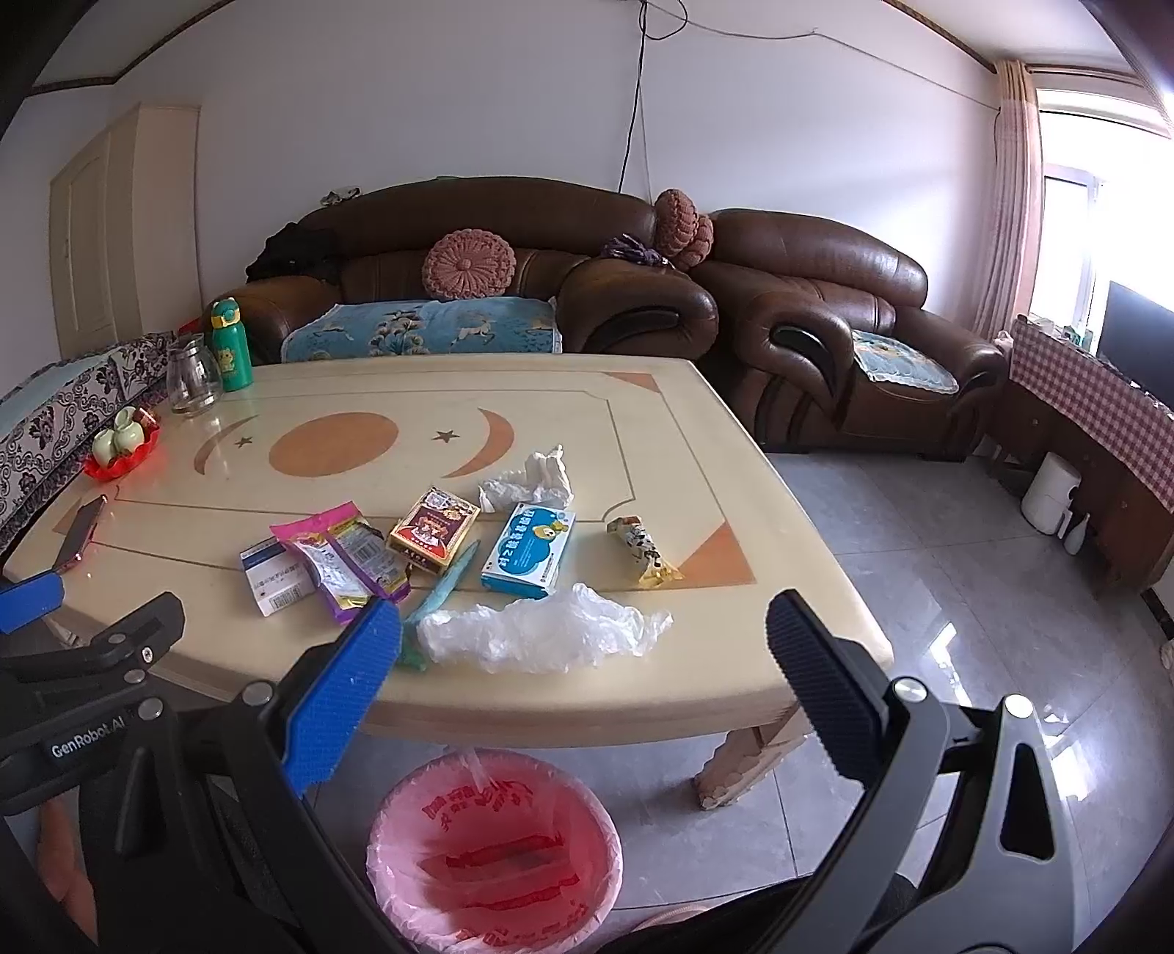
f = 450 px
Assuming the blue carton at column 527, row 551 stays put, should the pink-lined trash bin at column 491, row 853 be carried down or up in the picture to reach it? Up
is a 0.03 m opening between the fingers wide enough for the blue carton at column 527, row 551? No
